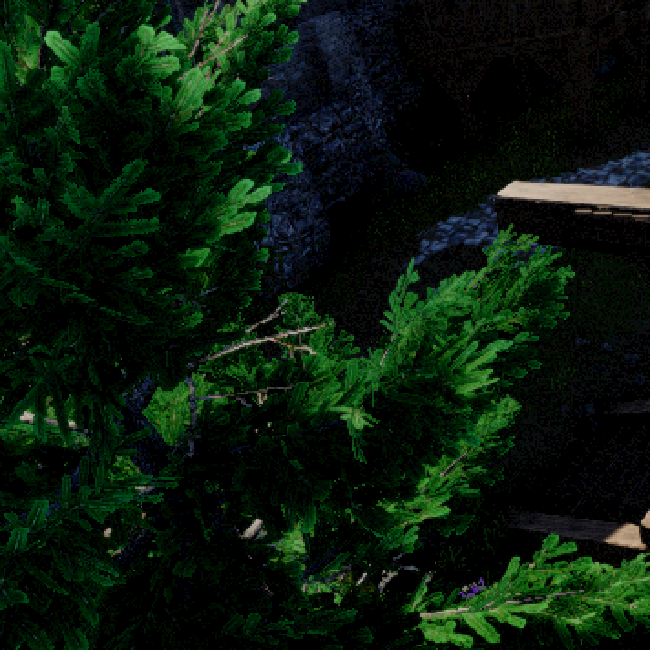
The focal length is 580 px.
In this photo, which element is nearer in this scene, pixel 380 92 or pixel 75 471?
pixel 75 471

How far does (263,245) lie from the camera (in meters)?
17.3

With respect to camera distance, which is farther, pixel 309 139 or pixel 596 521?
pixel 309 139

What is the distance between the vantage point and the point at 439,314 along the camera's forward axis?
1.83 m

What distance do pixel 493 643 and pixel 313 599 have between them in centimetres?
148

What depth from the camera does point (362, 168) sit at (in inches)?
729

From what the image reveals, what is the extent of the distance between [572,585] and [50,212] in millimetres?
4052

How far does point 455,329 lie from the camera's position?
3442mm

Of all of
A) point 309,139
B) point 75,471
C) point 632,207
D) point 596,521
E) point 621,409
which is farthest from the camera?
point 309,139

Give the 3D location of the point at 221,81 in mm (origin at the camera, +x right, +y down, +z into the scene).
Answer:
(-513, -1199, 2953)

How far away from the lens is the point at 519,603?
388cm

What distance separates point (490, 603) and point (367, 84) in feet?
56.9

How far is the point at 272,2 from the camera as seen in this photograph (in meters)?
2.92

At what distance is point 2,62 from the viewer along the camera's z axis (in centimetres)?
124

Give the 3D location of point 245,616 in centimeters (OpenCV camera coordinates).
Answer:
(-34, 124, 241)

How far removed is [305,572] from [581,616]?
186 centimetres

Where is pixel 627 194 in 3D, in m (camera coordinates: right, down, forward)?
(1.84, -0.79, 3.64)

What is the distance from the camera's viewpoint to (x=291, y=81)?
17344mm

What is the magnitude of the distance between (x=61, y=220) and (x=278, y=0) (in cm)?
205

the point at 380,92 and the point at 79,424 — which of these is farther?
the point at 380,92

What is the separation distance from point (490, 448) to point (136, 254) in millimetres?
4335

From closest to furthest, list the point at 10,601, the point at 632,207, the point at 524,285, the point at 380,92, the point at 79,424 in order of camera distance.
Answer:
the point at 10,601 < the point at 79,424 < the point at 524,285 < the point at 632,207 < the point at 380,92

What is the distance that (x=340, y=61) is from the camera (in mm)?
17935
